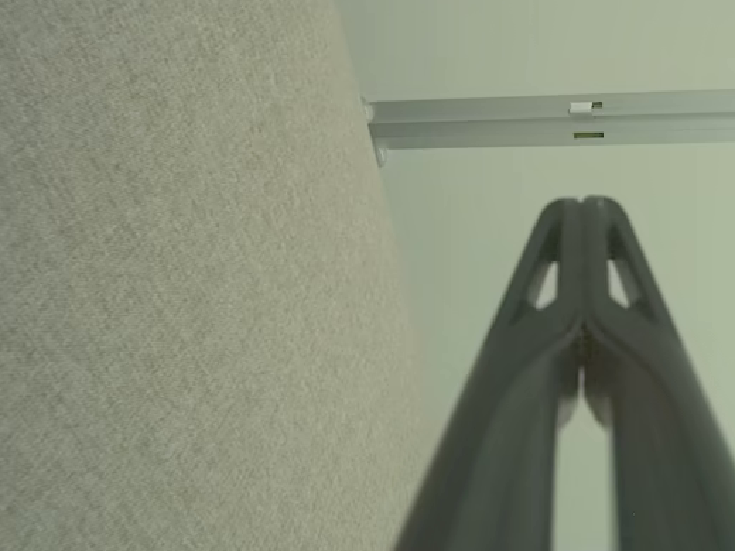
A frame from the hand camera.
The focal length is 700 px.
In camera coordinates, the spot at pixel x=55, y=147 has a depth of 7.8 inches.
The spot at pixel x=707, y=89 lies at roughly 23.7 inches from the camera.
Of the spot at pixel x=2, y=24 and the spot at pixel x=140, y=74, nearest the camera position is the spot at pixel x=2, y=24.
